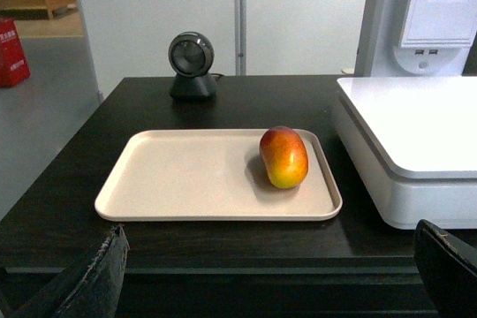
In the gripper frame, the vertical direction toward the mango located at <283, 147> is down.
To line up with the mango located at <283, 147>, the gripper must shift right.
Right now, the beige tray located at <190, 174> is 406 mm from the gripper tips.
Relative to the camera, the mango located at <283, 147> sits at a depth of 453 mm.
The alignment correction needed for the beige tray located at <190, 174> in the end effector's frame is 73 mm left and 207 mm down.
